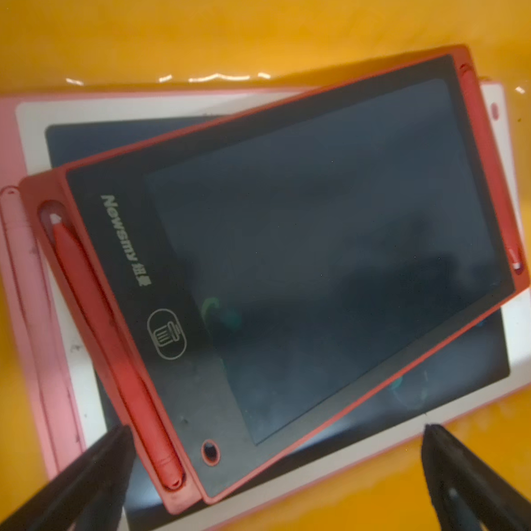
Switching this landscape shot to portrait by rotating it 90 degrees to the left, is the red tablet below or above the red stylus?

above

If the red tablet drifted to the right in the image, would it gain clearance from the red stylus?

yes

